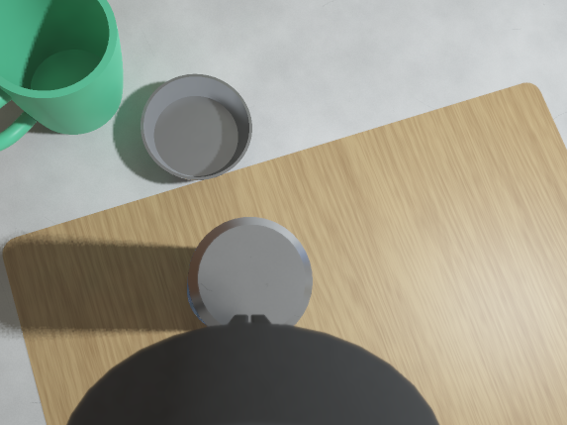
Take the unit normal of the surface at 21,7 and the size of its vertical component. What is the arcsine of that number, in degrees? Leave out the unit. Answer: 2
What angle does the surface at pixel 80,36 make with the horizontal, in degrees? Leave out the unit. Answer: 84
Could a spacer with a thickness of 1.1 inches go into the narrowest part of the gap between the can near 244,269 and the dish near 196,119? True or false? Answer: True.
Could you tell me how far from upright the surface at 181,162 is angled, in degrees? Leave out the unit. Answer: 90
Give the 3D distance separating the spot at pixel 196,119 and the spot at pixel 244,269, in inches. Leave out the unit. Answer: 6.9
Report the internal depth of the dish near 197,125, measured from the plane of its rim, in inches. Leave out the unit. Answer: 0.8
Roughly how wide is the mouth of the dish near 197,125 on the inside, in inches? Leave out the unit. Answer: 2.7
